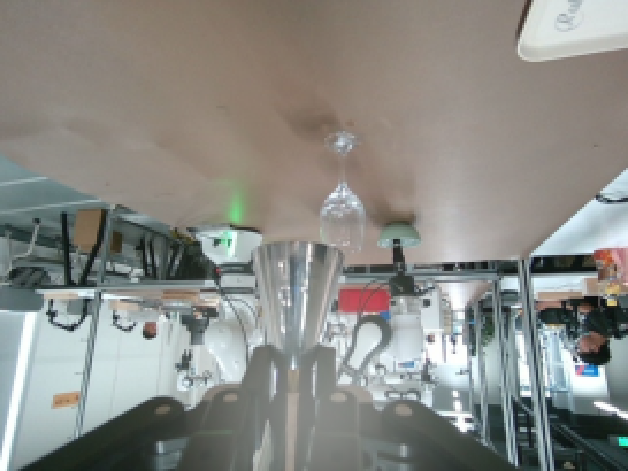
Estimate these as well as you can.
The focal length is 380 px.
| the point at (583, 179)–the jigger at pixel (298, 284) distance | 920 millimetres. |
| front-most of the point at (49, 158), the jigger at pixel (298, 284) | The jigger at pixel (298, 284). |
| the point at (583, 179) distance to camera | 832 millimetres. |
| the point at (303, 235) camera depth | 1297 millimetres. |
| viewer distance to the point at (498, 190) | 893 millimetres. |
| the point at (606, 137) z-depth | 648 millimetres. |
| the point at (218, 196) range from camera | 949 millimetres. |
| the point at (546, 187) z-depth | 871 millimetres. |
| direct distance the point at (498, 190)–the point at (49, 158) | 970 millimetres. |
